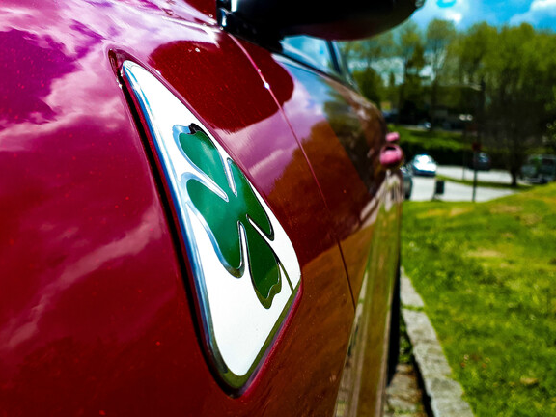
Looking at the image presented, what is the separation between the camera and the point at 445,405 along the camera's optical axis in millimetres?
2999

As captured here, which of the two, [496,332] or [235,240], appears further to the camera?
[496,332]

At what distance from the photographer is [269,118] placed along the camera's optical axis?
94 cm

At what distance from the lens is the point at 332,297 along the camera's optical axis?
91 centimetres

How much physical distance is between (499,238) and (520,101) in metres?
37.8

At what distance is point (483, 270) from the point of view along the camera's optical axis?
19.9ft

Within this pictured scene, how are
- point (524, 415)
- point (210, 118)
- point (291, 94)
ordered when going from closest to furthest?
point (210, 118)
point (291, 94)
point (524, 415)

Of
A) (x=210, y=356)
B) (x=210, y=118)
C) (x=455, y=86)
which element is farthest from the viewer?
(x=455, y=86)

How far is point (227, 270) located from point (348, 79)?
247cm

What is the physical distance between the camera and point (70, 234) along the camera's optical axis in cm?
49

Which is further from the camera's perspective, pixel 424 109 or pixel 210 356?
pixel 424 109

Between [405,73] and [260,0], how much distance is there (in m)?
57.6

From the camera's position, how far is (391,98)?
5760 cm

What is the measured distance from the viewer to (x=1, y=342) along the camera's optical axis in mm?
420

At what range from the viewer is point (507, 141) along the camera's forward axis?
42855 millimetres

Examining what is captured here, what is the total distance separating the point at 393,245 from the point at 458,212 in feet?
28.2

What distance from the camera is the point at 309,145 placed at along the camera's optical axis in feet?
3.47

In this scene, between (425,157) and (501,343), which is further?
(425,157)

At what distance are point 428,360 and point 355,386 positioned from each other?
2.64 metres

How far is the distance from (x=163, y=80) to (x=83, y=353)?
38cm

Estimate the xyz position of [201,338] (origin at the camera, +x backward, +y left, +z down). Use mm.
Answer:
(-550, 74, 125)

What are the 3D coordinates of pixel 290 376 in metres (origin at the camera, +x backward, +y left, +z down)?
(-0.68, -0.01, 0.20)

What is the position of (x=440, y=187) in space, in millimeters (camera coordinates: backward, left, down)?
(-25953, -7315, -934)
